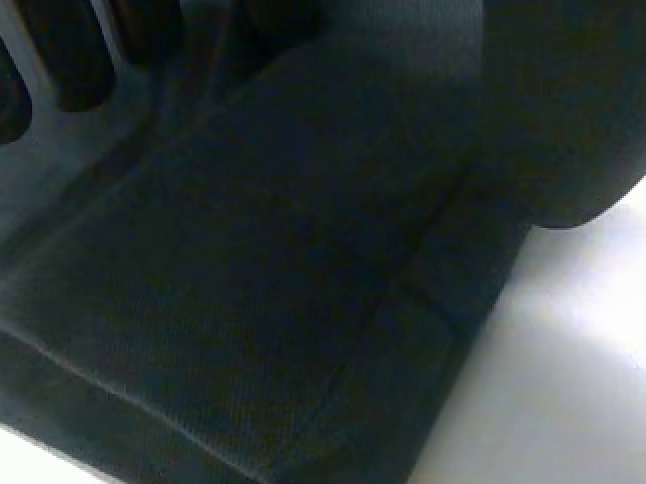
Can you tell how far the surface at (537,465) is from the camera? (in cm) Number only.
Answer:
20.8
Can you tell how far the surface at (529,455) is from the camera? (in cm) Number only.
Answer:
21.0
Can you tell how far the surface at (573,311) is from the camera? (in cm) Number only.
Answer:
23.0
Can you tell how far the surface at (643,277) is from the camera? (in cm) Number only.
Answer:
23.2
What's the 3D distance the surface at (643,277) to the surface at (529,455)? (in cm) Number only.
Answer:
6.2
